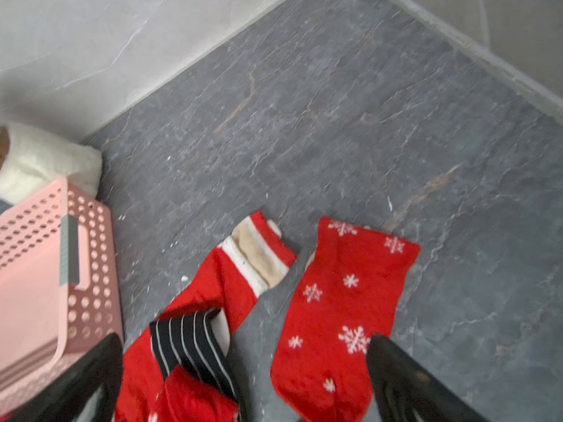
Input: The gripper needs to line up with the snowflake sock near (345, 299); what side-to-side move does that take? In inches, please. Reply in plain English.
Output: It comes to 3.1 inches right.
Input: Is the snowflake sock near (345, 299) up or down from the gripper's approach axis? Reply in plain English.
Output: It's down.
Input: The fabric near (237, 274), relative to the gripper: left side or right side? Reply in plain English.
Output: Left for the fabric near (237, 274).
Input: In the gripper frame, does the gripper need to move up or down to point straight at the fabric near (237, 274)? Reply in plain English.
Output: You'd move down.
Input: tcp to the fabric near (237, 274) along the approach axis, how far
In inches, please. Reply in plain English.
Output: Roughly 5.7 inches.
